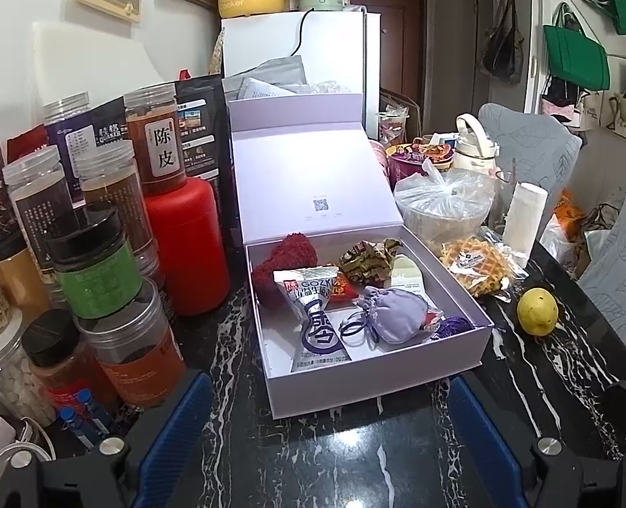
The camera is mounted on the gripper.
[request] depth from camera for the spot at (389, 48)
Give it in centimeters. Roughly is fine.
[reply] Approximately 335 centimeters
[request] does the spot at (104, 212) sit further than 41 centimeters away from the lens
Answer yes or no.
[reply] No
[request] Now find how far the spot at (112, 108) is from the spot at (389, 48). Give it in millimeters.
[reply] Approximately 3820 millimeters
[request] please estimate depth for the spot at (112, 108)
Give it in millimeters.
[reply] Approximately 365 millimeters
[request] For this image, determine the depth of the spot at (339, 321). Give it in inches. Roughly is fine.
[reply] Approximately 15 inches
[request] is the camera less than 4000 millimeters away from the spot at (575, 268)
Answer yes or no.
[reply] Yes
